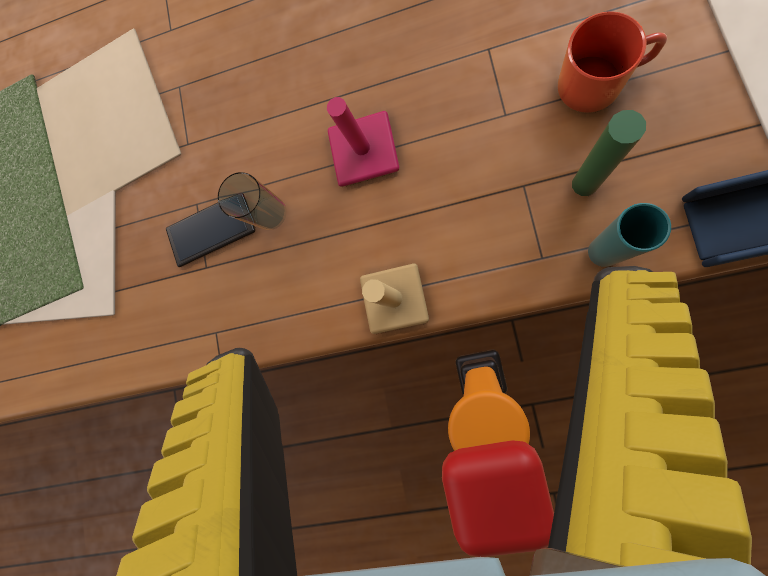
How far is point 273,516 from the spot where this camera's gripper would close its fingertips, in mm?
64

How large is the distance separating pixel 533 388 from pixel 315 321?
2.955ft

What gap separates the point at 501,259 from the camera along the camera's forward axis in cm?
64.0

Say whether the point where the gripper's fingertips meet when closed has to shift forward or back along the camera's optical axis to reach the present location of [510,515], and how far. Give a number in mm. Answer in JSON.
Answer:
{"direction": "forward", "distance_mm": 49}

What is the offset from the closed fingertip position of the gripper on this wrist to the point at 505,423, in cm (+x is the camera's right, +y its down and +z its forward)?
(7.3, 7.4, 16.7)

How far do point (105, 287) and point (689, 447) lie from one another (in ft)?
2.879

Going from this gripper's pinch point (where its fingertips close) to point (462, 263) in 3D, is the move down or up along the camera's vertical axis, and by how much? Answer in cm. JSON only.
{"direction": "up", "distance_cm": 5.6}

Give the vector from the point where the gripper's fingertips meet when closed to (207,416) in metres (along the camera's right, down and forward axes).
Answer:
(-0.054, 0.012, -0.031)

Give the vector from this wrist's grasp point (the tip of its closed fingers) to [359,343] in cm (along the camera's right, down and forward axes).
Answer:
(-4.8, 6.4, 53.4)

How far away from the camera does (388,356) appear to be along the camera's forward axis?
4.747 feet

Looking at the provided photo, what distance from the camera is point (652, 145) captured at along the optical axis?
613mm

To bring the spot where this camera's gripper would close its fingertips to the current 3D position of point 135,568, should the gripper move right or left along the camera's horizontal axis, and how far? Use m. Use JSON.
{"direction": "left", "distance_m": 0.051}

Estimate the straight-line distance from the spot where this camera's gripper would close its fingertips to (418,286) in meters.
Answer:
0.512

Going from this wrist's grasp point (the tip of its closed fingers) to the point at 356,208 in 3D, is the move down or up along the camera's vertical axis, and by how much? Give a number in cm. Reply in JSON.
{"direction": "up", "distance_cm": 14.4}

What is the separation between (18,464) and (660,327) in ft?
7.439

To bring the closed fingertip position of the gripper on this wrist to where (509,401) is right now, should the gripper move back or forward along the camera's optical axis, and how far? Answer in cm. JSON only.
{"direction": "forward", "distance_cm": 16.8}

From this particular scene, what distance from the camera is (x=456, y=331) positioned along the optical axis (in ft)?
4.626

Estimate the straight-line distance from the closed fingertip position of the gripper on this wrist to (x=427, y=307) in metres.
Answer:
0.519

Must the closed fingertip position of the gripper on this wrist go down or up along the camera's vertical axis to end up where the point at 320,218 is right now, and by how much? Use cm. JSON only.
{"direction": "up", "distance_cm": 13.0}

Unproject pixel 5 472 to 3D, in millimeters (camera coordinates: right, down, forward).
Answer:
(-1455, 709, 1707)
